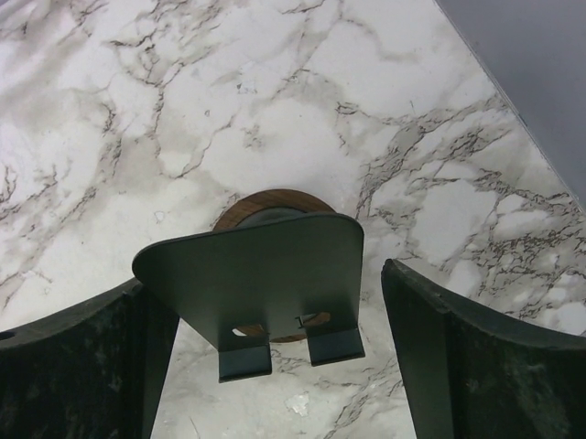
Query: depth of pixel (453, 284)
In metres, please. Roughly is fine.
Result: 0.22 m
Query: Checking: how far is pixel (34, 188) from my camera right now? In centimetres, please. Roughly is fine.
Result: 23 cm
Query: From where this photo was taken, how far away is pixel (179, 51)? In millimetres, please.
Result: 230 mm
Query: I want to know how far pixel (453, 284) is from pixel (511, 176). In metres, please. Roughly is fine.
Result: 0.08 m
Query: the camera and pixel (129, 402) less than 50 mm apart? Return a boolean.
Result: false
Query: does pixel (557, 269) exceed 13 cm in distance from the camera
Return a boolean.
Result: true
